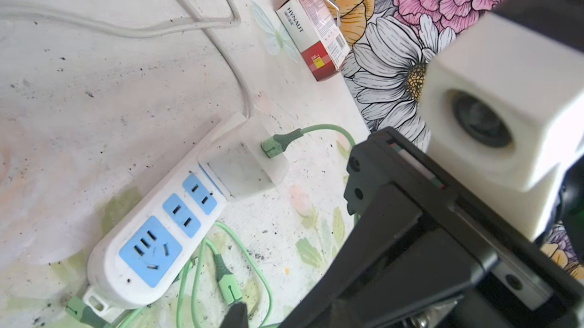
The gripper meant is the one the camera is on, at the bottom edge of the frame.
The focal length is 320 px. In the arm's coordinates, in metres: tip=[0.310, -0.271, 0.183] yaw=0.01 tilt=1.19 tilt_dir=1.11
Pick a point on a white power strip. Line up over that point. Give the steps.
White power strip: at (139, 258)
Where the gripper would land: (78, 325)
Error right in the image ≈ 0.017 m
Error up in the image ≈ 0.038 m
Image right, in the arm's axes = (cos(yaw), sin(yaw)) = (cos(0.01), sin(0.01)) = (1.000, 0.010)
Image up, in the arm's axes = (-sin(yaw), cos(yaw)) = (-0.010, 1.000)
Move = error right · image right + error up · image up = 0.017 · (1.000, 0.010) + 0.038 · (-0.010, 1.000) = (0.017, 0.038) m
Goal = tip + move = (0.310, -0.271) + (0.017, 0.038) = (0.327, -0.233) m
Length of the move = √(0.017² + 0.038²) = 0.042 m
Lined up before moving (within 0.02 m)? 0.042 ≥ 0.02, so no
